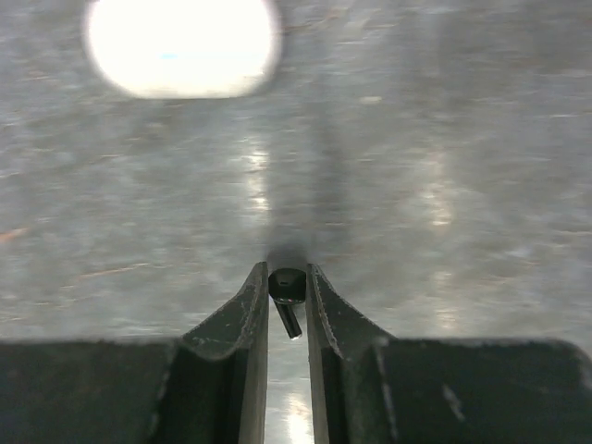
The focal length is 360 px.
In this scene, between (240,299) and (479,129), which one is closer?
(240,299)

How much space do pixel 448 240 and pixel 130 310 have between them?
14.8 cm

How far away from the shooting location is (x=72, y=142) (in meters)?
0.16

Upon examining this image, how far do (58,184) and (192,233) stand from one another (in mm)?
66

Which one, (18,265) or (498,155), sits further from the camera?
(18,265)

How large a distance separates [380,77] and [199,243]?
0.10 m

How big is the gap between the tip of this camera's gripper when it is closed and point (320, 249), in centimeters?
1.6

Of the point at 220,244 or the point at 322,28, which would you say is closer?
the point at 322,28

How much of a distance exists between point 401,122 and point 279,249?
0.231 ft

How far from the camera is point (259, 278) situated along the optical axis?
12.4 centimetres

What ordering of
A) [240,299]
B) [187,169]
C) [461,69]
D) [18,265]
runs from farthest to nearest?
[18,265]
[187,169]
[461,69]
[240,299]

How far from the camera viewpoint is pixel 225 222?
156 mm

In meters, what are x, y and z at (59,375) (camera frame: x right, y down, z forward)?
(-0.021, 0.014, 0.032)

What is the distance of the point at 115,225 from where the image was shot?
6.44 inches

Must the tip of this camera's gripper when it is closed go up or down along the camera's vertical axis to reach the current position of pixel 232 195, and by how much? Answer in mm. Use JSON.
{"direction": "up", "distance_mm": 32}

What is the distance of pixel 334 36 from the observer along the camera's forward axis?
133 mm

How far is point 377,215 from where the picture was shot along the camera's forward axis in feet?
0.48

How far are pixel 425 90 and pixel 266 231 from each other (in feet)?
0.27

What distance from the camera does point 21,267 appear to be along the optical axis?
17.6cm

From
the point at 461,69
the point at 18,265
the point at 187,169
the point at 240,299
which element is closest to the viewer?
the point at 240,299

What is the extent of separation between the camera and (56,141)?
0.16m

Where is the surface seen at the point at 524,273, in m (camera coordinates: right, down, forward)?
(0.092, 0.020, 0.143)

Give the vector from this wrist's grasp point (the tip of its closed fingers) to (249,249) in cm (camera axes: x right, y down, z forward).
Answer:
(-1.8, -0.9, 0.8)

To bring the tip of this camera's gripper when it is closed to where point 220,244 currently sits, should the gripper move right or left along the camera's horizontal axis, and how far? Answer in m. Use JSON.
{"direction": "left", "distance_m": 0.030}

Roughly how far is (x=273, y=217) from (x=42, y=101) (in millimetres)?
112

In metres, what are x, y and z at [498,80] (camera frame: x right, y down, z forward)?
(0.073, -0.051, 0.128)

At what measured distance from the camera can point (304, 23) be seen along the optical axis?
0.436 ft
